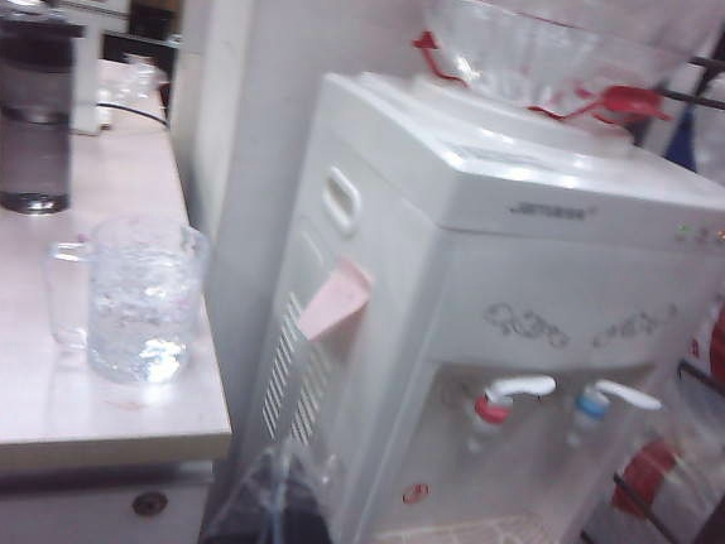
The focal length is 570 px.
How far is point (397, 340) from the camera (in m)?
0.406
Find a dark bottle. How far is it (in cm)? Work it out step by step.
Pixel: (35, 35)
Edges: (24, 212), (42, 1)
Span in pixels = √((42 - 24)² + (212 - 1)²) = 212 px
Physical span ≈ 20.6 cm
Distance = focal length · physical span / span in pixels = 570 · 20.6 / 212 = 55.4 cm
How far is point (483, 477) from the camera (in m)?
0.565
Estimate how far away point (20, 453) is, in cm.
34.4
